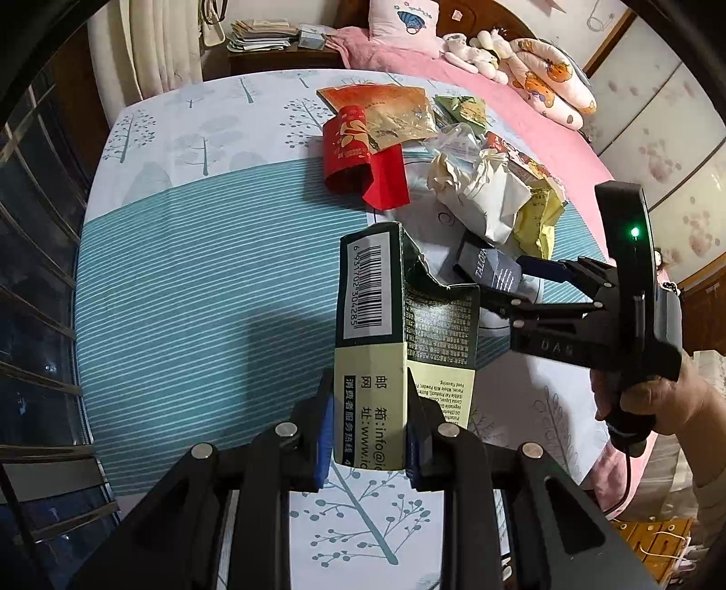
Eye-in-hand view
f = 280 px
- What distance separates the surface at <187, 233> from the surface at <351, 240>, in meters? Leave out the unit.
= 0.147
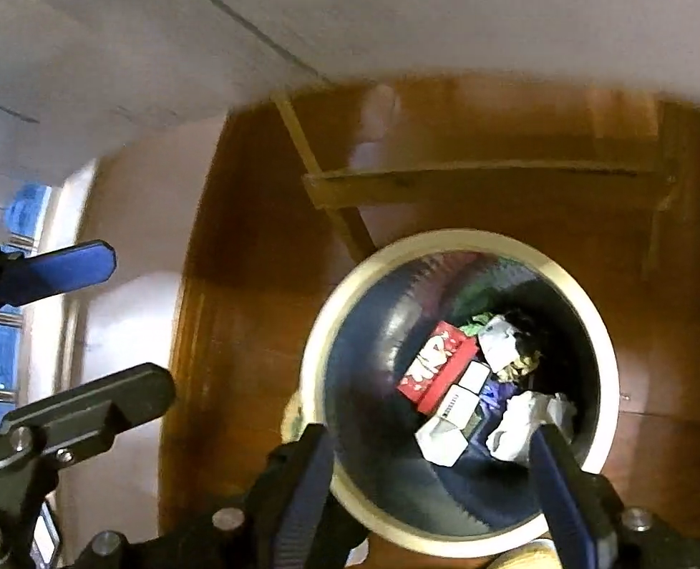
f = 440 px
- What distance separates the surface at <519, 353> from the surface at <502, 403>, in meters? Leave out the unit.
= 0.055
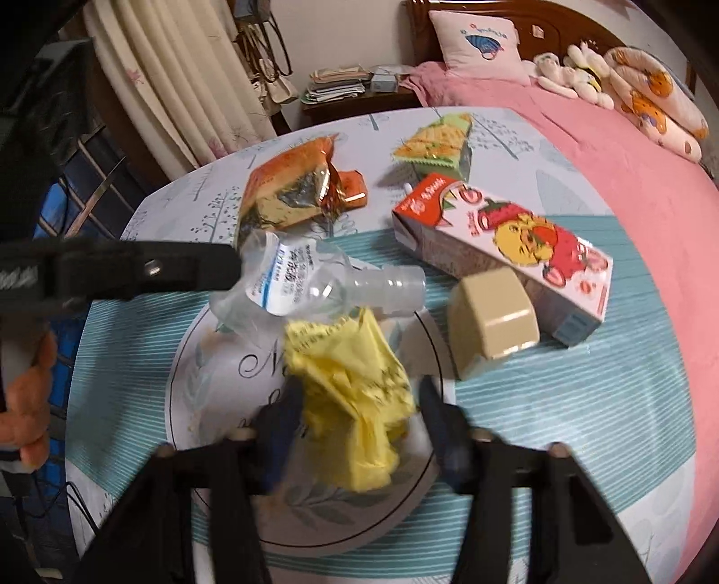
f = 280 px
- What distance separates the surface at <521, 111> from the surface at <561, 192>, in meters? Leave out the unit.
= 0.616
